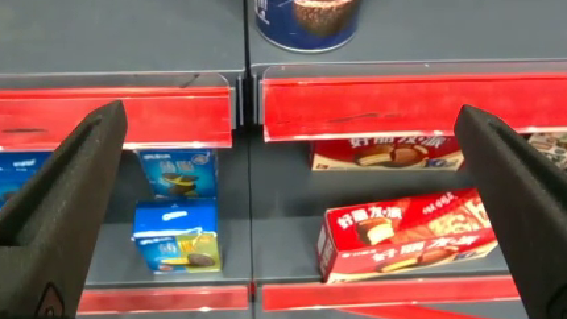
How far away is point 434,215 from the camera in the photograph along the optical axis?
51.6cm

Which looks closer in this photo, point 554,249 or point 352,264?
point 554,249

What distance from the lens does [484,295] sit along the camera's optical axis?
0.582 meters

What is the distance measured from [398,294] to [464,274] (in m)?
0.090

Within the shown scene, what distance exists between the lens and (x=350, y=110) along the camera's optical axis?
26.9 cm

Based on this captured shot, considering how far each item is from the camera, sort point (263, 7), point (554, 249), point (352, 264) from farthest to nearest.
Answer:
1. point (352, 264)
2. point (263, 7)
3. point (554, 249)

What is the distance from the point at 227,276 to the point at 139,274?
0.112m

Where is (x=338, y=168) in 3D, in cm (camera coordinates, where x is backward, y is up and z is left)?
(-64.2, -1.1, -7.9)

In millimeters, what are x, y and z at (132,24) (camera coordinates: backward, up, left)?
(-267, 87, 97)

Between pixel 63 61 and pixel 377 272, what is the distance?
0.440 m

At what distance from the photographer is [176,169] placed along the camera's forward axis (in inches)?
21.10

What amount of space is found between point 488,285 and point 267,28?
48.8cm

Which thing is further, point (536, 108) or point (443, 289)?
point (443, 289)

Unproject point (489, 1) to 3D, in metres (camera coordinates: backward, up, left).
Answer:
(-0.293, 0.108, -0.140)

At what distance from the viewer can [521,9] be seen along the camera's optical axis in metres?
0.289

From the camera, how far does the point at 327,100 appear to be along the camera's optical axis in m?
0.265

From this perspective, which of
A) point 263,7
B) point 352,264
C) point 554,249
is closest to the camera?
point 554,249

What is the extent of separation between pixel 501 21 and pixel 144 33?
0.231 metres

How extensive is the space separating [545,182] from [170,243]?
1.461 feet

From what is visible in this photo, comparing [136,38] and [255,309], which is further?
[255,309]

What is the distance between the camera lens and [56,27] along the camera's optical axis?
10.34 inches

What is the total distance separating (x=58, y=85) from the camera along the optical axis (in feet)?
0.820

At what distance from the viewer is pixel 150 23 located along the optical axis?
26.7 centimetres
